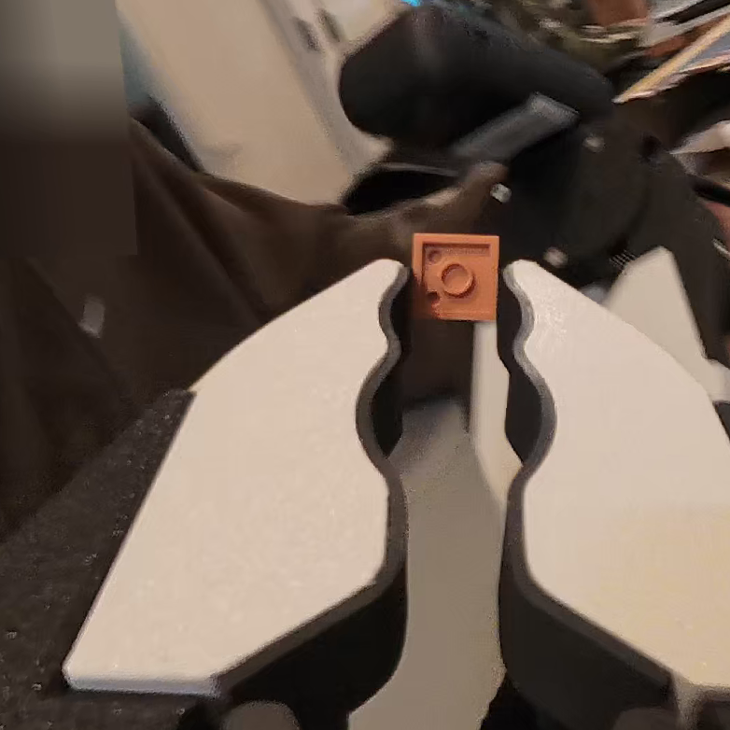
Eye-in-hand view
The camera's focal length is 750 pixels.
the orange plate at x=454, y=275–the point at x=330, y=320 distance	40 mm.
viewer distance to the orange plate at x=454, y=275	142 mm.
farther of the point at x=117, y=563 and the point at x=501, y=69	The point at x=501, y=69.
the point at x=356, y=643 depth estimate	73 mm.
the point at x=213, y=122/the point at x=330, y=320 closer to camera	The point at x=330, y=320.
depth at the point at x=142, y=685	68 mm.
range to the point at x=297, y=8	3215 mm.
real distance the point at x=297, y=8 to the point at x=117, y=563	3517 mm.
